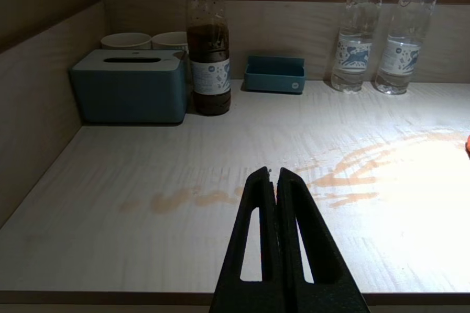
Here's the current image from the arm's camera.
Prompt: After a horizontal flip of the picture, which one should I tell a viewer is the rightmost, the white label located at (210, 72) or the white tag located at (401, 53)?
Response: the white label

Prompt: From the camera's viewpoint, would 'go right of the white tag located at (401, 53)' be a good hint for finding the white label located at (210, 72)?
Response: no

